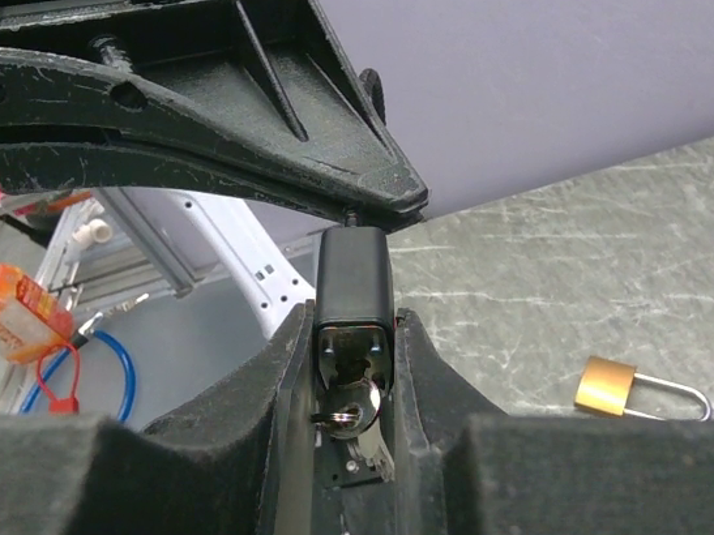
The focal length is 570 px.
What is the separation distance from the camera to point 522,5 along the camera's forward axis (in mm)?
627

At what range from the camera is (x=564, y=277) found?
65.8 centimetres

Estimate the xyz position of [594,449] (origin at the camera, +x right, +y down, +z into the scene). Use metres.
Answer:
(0.014, 0.010, 0.032)

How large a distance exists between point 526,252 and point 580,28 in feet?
0.903

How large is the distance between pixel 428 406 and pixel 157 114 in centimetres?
11.3

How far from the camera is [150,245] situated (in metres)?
0.807

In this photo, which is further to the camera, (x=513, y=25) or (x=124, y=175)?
(x=513, y=25)

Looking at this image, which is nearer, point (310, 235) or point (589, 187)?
point (589, 187)

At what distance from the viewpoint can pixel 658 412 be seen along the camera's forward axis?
0.519 metres

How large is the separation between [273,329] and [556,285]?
34.1cm

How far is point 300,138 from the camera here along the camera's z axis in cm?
15.9

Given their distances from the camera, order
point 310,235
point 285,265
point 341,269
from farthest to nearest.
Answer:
1. point 310,235
2. point 285,265
3. point 341,269

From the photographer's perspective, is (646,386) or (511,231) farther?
(511,231)

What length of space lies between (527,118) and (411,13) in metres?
0.214

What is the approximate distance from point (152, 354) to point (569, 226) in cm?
58.4

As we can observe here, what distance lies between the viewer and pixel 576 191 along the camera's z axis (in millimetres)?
743

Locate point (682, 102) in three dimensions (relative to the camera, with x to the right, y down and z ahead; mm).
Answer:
(437, -221, 730)

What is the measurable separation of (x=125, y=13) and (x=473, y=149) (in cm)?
65.1

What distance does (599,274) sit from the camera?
64.3 centimetres

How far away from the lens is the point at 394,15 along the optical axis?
0.627 m

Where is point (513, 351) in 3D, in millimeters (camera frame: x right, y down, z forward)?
(171, 92, 614)

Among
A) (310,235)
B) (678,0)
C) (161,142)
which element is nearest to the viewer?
(161,142)

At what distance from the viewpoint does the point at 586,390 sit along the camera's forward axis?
540 mm
